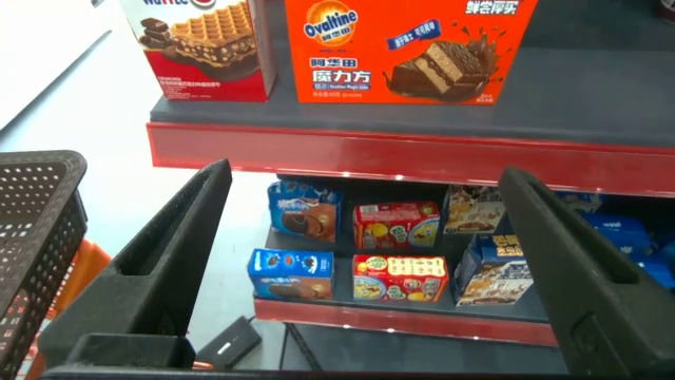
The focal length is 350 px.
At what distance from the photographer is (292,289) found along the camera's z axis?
51.0 cm

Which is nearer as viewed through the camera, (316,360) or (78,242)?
(78,242)

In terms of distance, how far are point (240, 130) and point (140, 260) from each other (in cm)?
19.0

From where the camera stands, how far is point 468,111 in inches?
10.41

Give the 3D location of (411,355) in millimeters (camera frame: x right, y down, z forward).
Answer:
(178, 388, 833)

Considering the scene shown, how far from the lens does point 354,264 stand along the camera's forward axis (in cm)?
50.4

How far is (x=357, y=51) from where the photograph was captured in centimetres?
24.7

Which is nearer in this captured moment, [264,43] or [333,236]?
[264,43]

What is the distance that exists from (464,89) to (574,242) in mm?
194

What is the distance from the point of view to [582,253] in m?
0.09

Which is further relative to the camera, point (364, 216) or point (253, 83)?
point (364, 216)

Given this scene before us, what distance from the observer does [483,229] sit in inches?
23.94

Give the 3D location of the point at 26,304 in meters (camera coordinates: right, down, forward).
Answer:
(-0.242, 0.085, 0.266)

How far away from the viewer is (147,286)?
0.07 meters

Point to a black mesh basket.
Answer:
[37, 243]

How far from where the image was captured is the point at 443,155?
25.6 cm

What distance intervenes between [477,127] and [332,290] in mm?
343
